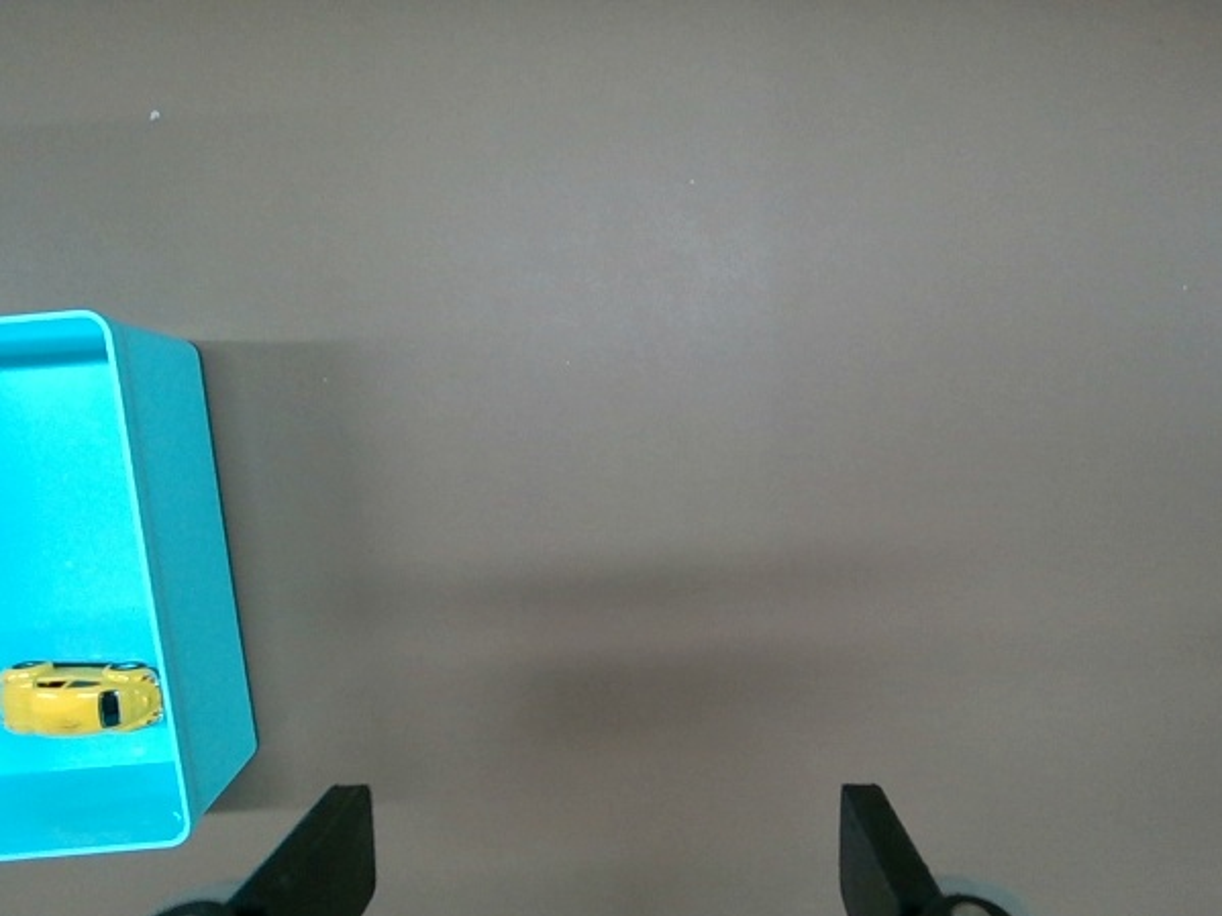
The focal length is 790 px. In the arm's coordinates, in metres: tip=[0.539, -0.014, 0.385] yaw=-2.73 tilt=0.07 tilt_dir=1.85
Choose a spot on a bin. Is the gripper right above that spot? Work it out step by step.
Bin: pixel (194, 615)
Spot straight below the gripper: (649, 500)
Offset right in the image ≈ -0.286 m
Offset up in the image ≈ -0.056 m
Image right, in the arm's axes = (cos(yaw), sin(yaw)) = (cos(-2.73), sin(-2.73)) = (-0.916, -0.400)
Image up, in the arm's axes = (-sin(yaw), cos(yaw)) = (0.400, -0.916)
Move = offset right * image right + offset up * image up = -0.286 * (-0.916, -0.400) + (-0.056) * (0.400, -0.916) = (0.240, 0.166) m
New position = tip + move = (0.539, -0.014) + (0.240, 0.166) = (0.779, 0.152) m
Distance to move = sqrt(0.240^2 + 0.166^2) = 0.292 m
Lined up (within 0.02 m)? 0.292 >= 0.02, so no
